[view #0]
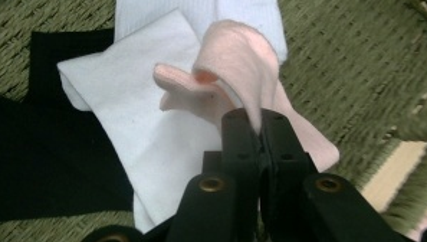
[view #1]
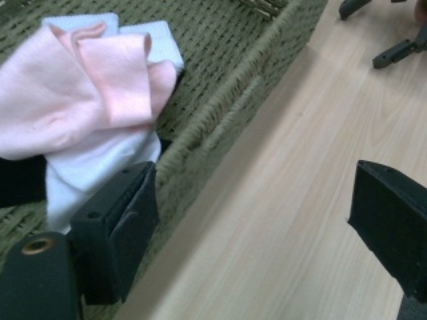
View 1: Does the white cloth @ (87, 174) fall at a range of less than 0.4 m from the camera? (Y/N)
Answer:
Y.
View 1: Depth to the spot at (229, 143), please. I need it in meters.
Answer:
Looks like 0.226 m.
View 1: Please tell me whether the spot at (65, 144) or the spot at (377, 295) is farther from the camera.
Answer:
The spot at (377, 295) is deeper.
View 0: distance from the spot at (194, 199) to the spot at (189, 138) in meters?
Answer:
Close to 0.128 m.
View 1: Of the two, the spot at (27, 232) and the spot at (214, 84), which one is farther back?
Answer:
I think the spot at (214, 84).
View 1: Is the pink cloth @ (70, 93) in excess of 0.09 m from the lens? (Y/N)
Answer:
Y.
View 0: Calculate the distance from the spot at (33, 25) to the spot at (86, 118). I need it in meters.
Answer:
Around 0.077 m.
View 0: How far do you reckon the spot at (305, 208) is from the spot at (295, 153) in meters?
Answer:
approx 0.017 m
